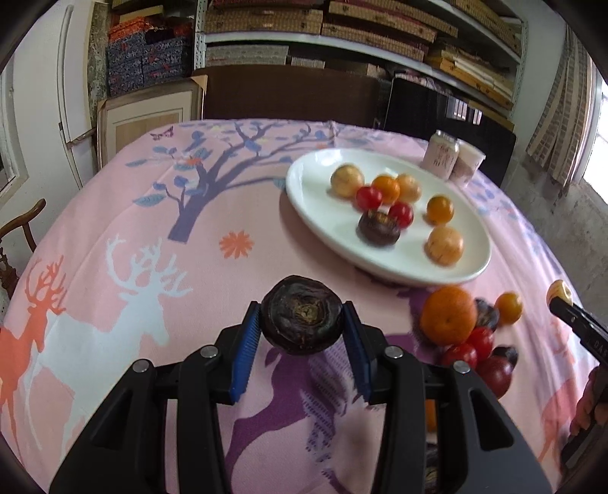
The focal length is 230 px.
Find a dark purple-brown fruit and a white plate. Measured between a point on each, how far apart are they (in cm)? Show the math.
Dark purple-brown fruit: at (300, 321), depth ≈ 10.5 cm
White plate: at (332, 218), depth ≈ 24.0 cm
Offset in the image plane ≈ 7.4 cm
Depth offset = 24.0 - 10.5 = 13.5 cm
Distance = √(offset in the image plane² + depth offset²) = √(7.4² + 13.5²) = 15.4 cm
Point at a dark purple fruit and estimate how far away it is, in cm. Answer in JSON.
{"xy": [488, 316], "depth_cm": 15.5}
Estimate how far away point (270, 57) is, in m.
0.81
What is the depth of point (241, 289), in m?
0.18
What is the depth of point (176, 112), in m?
0.83
